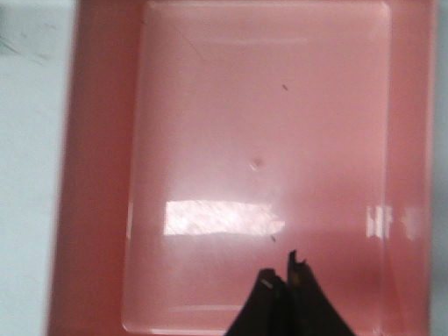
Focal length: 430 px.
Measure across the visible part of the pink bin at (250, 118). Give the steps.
Actual span ≈ 23.3 cm
Edges: (62, 180), (429, 189)
Apparent span = √((429 - 62)² + (189 - 180)²) = 367 px
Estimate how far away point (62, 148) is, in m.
0.276
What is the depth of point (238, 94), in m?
0.379
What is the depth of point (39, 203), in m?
0.381
